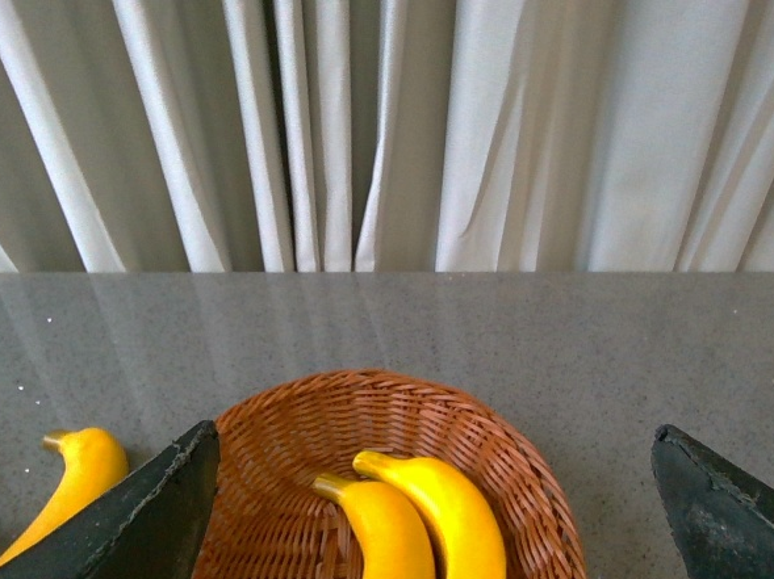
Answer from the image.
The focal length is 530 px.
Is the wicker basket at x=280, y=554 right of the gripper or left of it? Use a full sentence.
The lateral correction needed for the wicker basket is to the left.
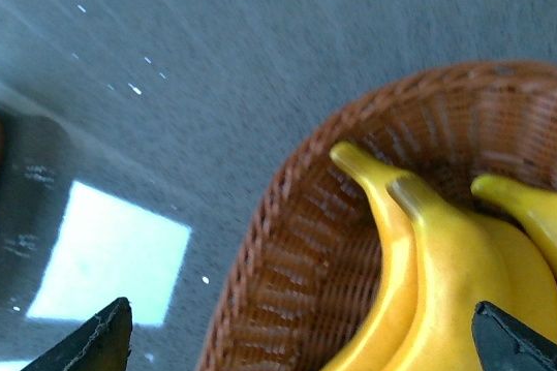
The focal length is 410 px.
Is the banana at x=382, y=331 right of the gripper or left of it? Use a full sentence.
The lateral correction needed for the banana at x=382, y=331 is to the right.
